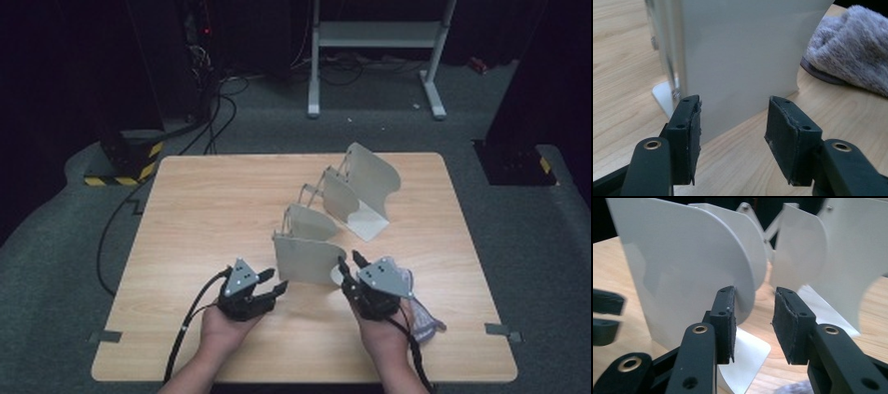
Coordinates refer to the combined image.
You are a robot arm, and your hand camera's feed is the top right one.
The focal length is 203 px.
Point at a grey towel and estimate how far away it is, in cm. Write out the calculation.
Location: (862, 50)
Opposite edges: (855, 85), (873, 11)
Span in pixels = sqrt((873 - 855)**2 + (85 - 11)**2) = 76 px
True span ~ 7.9 cm
Depth = focal length * true span / span in pixels = 203 * 7.9 / 76 = 21.1 cm
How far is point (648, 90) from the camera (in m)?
0.209
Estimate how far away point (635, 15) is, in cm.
32.7
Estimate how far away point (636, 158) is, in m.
0.063
